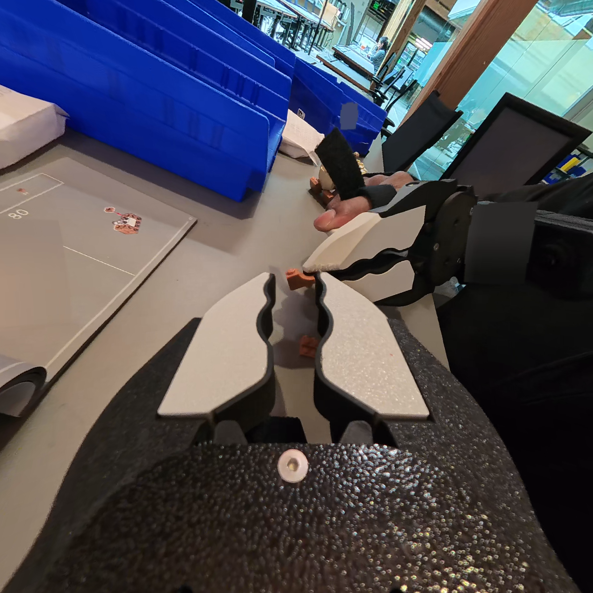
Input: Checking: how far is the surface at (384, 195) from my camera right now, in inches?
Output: The camera is 6.7 inches from the surface at (384, 195).
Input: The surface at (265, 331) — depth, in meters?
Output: About 0.103 meters.
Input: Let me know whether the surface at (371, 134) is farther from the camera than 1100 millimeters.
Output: No
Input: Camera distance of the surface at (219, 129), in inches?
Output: Around 9.5 inches.
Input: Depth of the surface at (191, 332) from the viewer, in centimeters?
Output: Roughly 8.7 centimeters.
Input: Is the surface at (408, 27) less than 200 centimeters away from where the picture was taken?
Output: No
